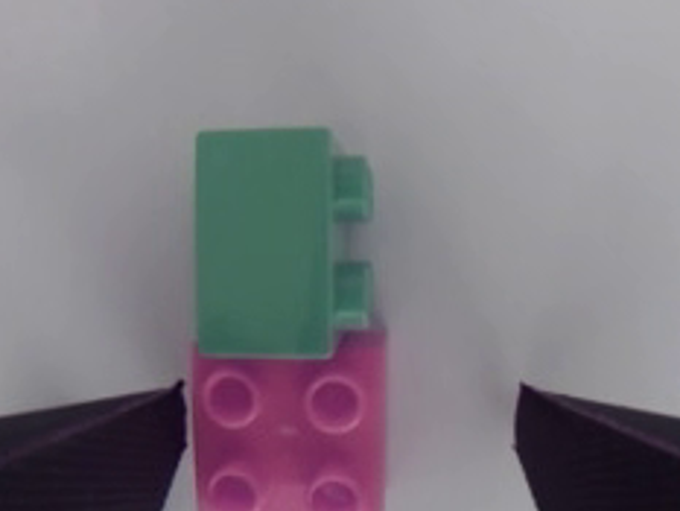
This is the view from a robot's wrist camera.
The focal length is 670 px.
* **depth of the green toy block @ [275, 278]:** 3.6 inches
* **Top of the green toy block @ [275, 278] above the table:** 1.2 inches
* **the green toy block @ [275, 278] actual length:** 1.2 inches
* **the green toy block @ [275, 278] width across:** 0.8 inches
